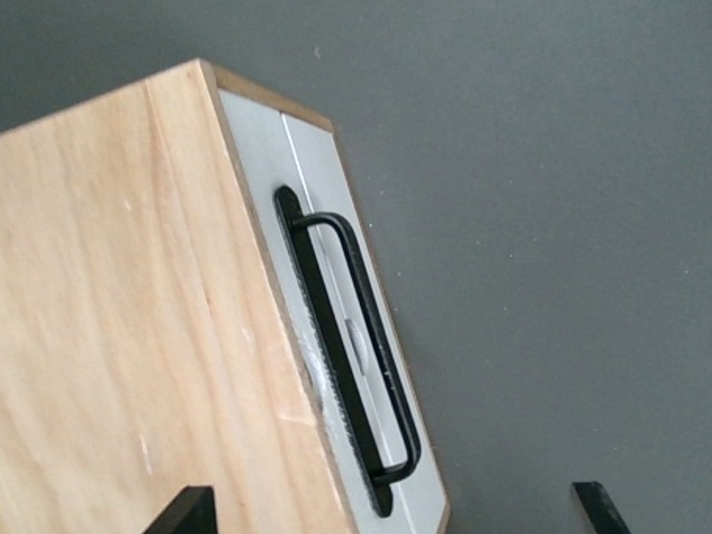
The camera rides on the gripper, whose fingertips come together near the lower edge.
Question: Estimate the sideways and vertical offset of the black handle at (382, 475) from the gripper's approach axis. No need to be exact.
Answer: The gripper should go 0.02 meters left and 0.06 meters down.

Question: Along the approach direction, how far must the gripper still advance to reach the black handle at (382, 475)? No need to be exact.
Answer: 0.19 meters ahead.

